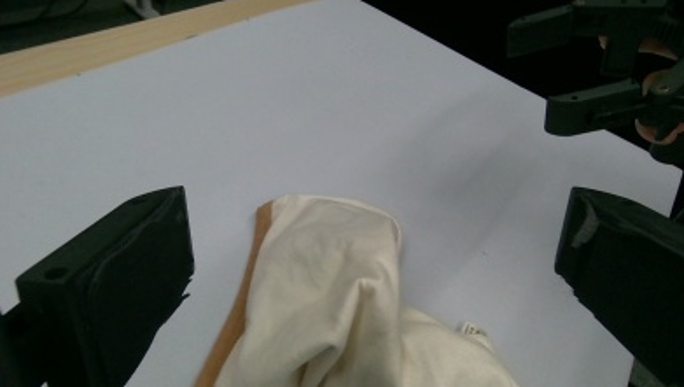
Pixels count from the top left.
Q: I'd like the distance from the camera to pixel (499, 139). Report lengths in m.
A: 0.403 m
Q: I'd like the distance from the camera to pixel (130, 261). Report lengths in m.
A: 0.068 m
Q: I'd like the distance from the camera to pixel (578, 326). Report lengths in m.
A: 0.268 m
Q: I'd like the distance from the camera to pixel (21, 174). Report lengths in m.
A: 0.270 m
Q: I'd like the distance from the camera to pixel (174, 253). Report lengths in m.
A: 0.081 m
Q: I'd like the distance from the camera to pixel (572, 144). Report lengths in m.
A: 0.424 m
